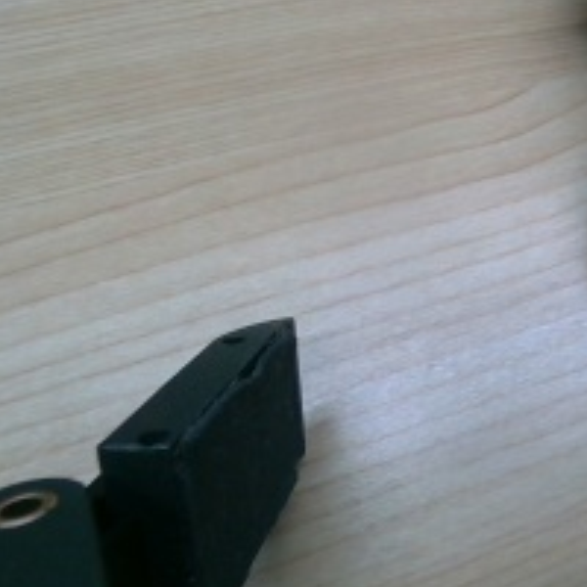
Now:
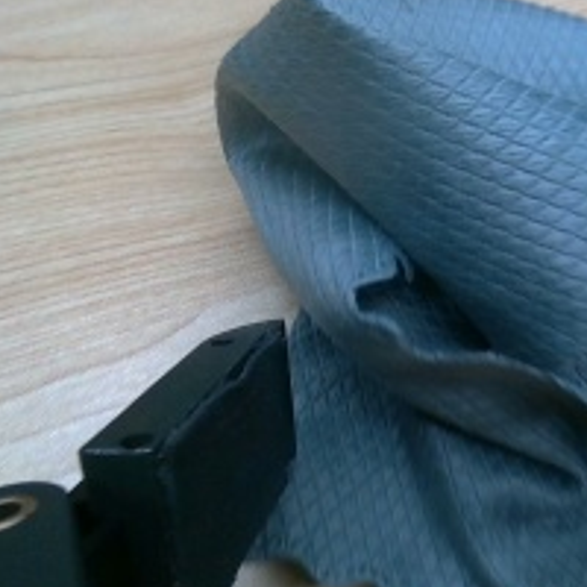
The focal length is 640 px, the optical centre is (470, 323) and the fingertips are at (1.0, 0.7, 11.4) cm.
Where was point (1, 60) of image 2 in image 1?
out of view
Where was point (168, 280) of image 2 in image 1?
[501, 60]
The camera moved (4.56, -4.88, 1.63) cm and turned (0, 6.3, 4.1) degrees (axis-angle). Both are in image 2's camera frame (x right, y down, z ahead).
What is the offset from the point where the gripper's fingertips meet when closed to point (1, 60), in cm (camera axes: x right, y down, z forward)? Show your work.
Same point in image 1: out of view, so can't triangulate
Depth by eye ≈ 16.0 cm
Right of the camera ≈ -11.9 cm
Down from the camera ≈ -6.7 cm
Offset = (right, down, depth) − fingertips = (-11.9, -6.7, 16.0) − (1.0, 0.7, 11.4) = (-12.9, -7.4, 4.6) cm
Between the fingers? no
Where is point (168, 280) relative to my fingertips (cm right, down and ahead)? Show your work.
Same point in image 1: (501, 60)
Lens distortion: small
Without the rotation = (501, 60) rotated by (0, -6.3, -4.1) degrees = (412, 60)
Parallax in x = 412 − 168 = 244 px
Pixels from centre = 412 − 470 = -58 px
Depth = (focal length × move right − pixels from centre × move ahead) / parallax = (640 × 4.56 − (-58) × 1.63) / 244 = (2918.4 − (-94.54)) / 244 = 3012.94 / 244 = 12.3 cm
Right of the camera = (x − centre x) × depth / focal length = (168 − 470) × 12.3 / 640 = -5.8 cm
Down from the camera = (y − centre y) × depth / focal length = (280 − 323) × 12.3 / 640 = -0.8 cm
Offset = (right, down, depth) − fingertips = (-5.8, -0.8, 12.3) − (1.0, 0.7, 11.4) = (-6.8, -1.5, 0.9) cm
Between the fingers? no
